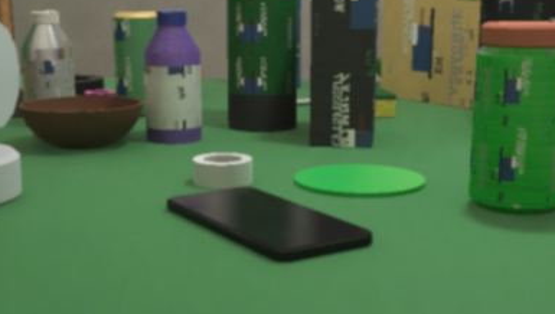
Could you estimate how far the bowl seen at column 81, row 123 is from the camera? It's about 79.8 cm away.
Does the gap between the lens and the bottle seen at column 172, row 82 exceed 42 cm? yes
Depth estimate for the point at column 438, row 39, please. 112.8 cm, roughly.
Looking at this photo, what's the depth of the coaster seen at column 359, row 180? Around 68.6 cm.
Depth of the point at column 332, row 182 from the viewer? It's about 68.1 cm away.
Work out how far the point at column 289, row 180 is from the camera's viewpoint. About 70.4 cm.
Could you estimate how far the point at column 513, row 36 is from the camera? Approximately 57.9 cm.
